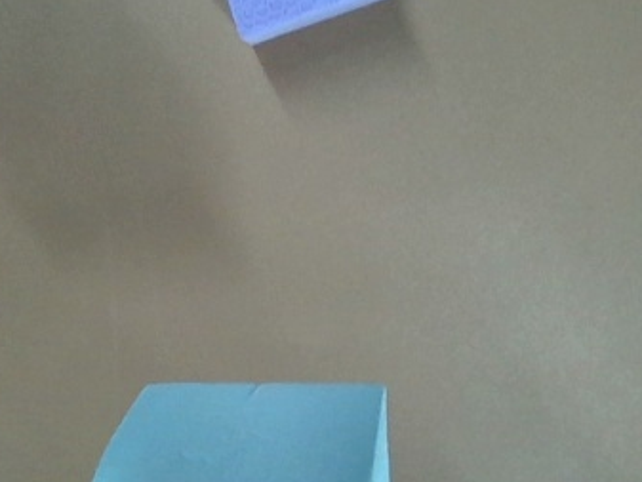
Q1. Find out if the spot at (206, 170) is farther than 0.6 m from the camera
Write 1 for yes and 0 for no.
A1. 0

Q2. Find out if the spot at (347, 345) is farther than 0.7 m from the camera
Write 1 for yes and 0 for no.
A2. 0

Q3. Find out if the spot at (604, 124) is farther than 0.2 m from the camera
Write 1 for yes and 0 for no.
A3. 1

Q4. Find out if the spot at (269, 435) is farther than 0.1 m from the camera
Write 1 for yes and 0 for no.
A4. 1

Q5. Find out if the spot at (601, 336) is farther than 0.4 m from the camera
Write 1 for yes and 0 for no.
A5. 0

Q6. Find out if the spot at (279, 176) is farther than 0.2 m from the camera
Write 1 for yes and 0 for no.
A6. 1

